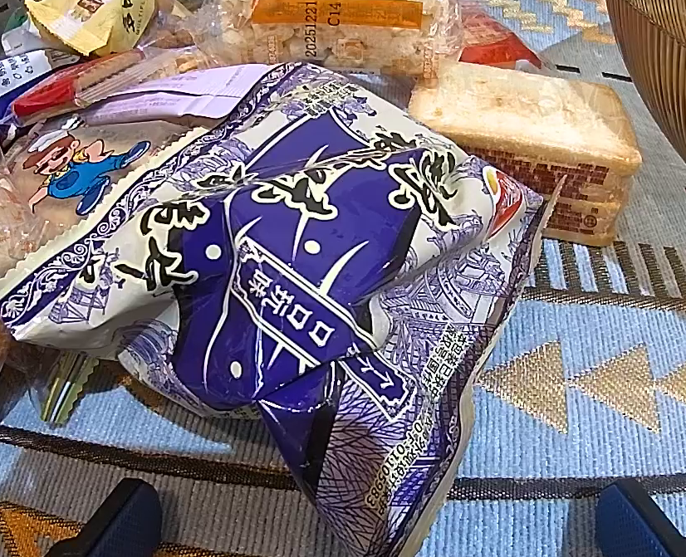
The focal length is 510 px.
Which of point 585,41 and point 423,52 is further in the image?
point 585,41

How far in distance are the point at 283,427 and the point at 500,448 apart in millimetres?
58

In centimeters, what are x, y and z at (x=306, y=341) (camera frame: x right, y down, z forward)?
(-0.6, 1.1, 8.6)

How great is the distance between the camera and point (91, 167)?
0.127 meters

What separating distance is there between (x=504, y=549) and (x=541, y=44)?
0.268 meters

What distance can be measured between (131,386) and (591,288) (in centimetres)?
13.8

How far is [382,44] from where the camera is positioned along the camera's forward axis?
0.152 m

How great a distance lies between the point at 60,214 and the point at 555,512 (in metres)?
0.141

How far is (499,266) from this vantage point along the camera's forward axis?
12.3 cm

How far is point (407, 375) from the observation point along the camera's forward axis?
0.303 ft

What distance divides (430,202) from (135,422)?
0.092 m

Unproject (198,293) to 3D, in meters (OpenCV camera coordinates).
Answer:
(-0.026, 0.002, 0.091)

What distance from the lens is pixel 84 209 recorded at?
0.383ft

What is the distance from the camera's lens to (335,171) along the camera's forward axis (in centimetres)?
10.0

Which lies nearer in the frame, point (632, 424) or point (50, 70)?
point (632, 424)

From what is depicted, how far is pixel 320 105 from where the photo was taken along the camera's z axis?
12.8cm

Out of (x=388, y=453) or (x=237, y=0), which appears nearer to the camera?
(x=388, y=453)

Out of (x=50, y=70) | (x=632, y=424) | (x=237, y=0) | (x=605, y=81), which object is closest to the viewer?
(x=632, y=424)

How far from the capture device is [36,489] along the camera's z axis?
0.361 ft

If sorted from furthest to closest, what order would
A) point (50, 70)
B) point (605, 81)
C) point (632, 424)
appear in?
point (605, 81)
point (50, 70)
point (632, 424)

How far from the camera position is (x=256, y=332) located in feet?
0.284

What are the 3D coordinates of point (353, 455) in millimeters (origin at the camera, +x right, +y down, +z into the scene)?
(2, 30, 85)

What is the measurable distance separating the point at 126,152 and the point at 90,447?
0.260 feet
